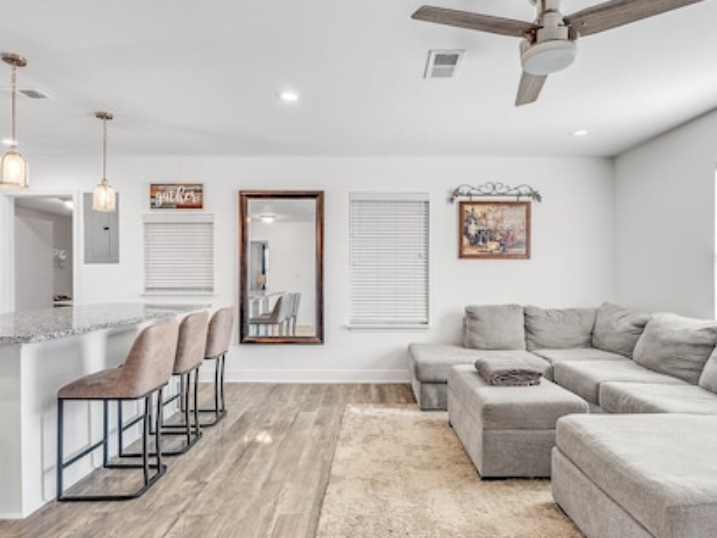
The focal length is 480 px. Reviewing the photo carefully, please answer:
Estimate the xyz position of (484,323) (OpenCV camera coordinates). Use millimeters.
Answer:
(1312, 567, 4948)

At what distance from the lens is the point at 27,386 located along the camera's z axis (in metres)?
2.51

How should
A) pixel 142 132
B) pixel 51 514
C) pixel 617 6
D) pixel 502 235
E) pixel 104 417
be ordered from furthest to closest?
pixel 502 235
pixel 142 132
pixel 104 417
pixel 51 514
pixel 617 6

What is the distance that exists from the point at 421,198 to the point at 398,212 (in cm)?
30

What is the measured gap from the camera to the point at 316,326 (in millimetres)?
5475

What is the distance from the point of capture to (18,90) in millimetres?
3559

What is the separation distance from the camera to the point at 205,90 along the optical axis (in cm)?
353

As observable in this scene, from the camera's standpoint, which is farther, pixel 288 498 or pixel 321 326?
pixel 321 326

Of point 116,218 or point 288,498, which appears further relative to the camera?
point 116,218

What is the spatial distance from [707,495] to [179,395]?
3.78 meters

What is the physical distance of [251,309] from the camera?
5.52 metres

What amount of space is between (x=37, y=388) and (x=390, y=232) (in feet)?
12.1

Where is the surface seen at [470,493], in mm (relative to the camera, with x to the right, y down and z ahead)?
(622, 1238, 2619)

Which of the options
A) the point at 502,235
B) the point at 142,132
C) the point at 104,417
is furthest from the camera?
the point at 502,235

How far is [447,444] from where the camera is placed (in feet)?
11.1

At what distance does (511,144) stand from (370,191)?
157cm

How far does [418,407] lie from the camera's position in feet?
14.3

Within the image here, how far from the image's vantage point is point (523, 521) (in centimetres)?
230

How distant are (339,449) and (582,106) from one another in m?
3.18

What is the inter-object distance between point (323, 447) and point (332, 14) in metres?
2.70

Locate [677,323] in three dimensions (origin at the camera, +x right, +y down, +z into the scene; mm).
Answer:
(2458, 422, 3631)

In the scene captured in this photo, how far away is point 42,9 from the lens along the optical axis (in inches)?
97.1

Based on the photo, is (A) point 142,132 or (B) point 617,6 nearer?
(B) point 617,6
